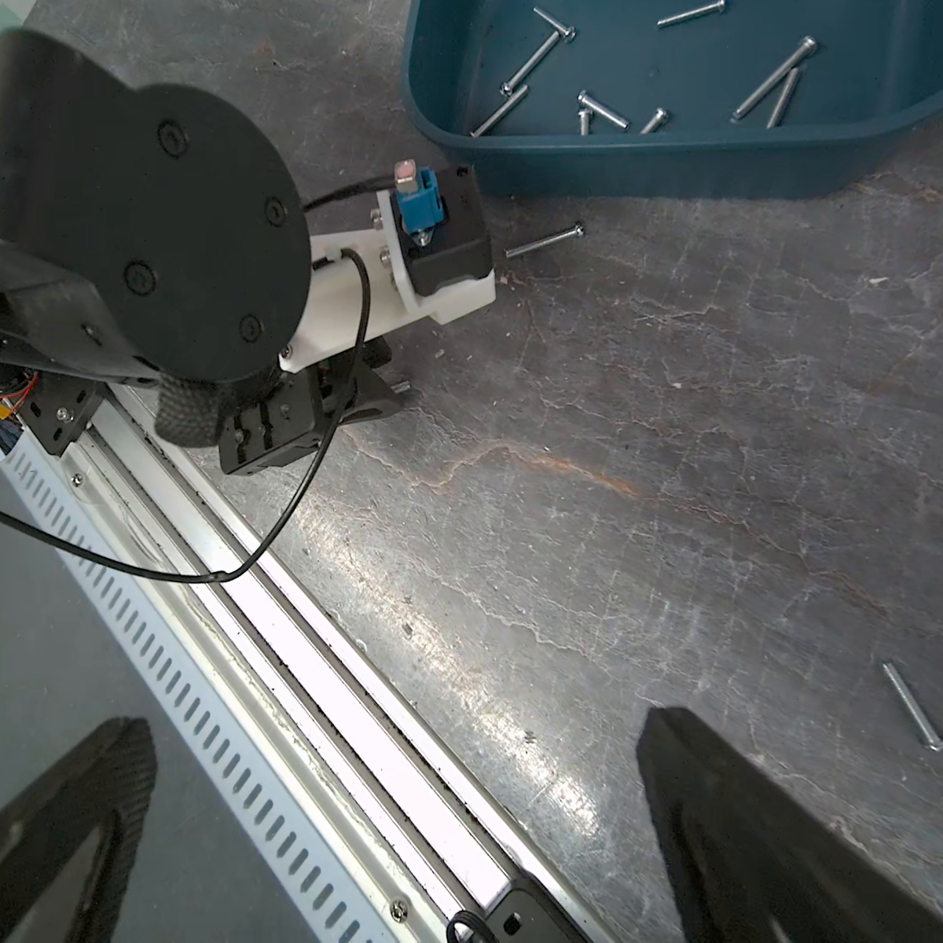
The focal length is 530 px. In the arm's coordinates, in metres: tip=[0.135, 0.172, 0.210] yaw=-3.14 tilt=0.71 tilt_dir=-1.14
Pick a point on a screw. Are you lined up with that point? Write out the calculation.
Screw: at (933, 738)
Where the gripper would land if lowered straight down: (527, 625)
Gap right in the picture: about 0.163 m
Gap up in the picture: about -0.033 m
Picture right, in the arm's axes = (cos(yaw), sin(yaw)) = (cos(-3.14), sin(-3.14)) = (-1.000, -0.002)
Picture up, in the arm's axes = (-sin(yaw), cos(yaw)) = (0.002, -1.000)
Move = gap right * picture right + gap up * picture up = 0.163 * (-1.000, -0.002) + (-0.033) * (0.002, -1.000) = (-0.163, 0.033) m
Goal = tip + move = (0.135, 0.172) + (-0.163, 0.033) = (-0.028, 0.205) m
Length of the move = sqrt((-0.163)^2 + 0.033^2) = 0.166 m
Lined up (within 0.02 m)? 0.166 >= 0.02, so no
